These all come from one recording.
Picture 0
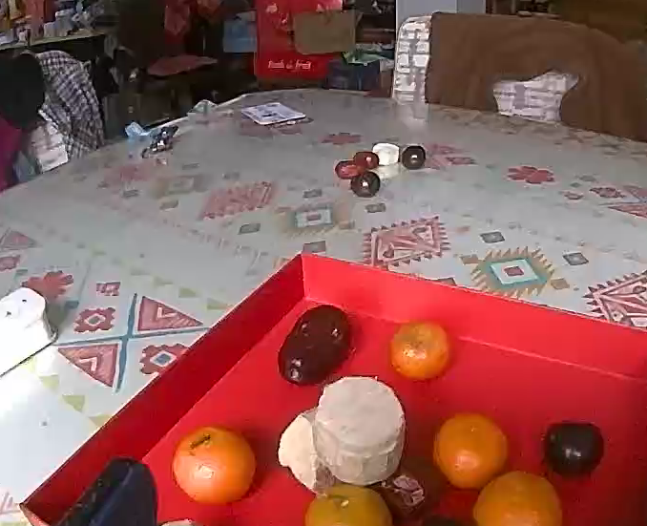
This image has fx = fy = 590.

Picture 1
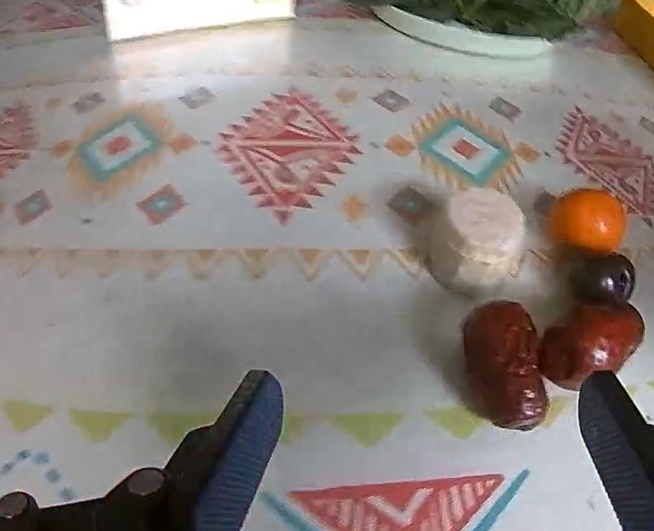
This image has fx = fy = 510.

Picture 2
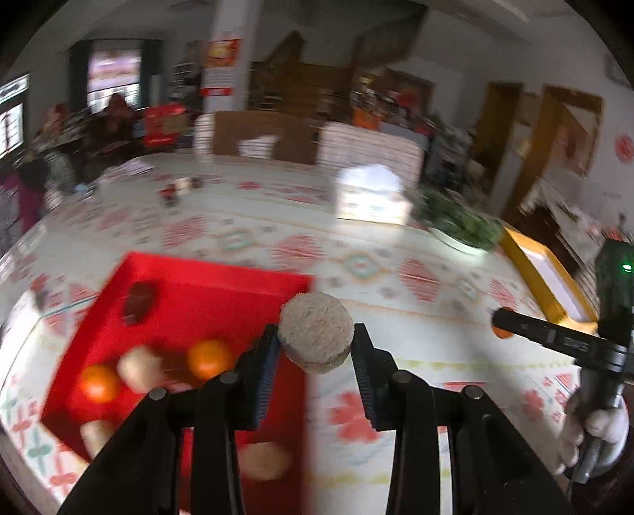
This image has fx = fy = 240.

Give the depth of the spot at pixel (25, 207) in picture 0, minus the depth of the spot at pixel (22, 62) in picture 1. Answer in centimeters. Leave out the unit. 29.5
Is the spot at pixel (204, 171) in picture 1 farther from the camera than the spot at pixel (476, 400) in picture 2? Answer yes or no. Yes.
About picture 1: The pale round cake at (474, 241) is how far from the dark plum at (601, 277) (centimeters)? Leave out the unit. 5.3
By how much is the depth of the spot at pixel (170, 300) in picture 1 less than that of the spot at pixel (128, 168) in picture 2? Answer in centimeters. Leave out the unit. 36.5
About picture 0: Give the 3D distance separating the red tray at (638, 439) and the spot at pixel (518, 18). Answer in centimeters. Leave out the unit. 87.1
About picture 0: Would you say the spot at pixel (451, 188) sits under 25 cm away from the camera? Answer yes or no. No.
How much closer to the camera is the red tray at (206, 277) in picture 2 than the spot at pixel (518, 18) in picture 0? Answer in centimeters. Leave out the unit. 67.3
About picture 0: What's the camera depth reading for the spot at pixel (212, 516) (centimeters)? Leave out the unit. 23.6
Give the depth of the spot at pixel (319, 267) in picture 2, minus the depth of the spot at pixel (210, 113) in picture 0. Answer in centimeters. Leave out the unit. -55.4
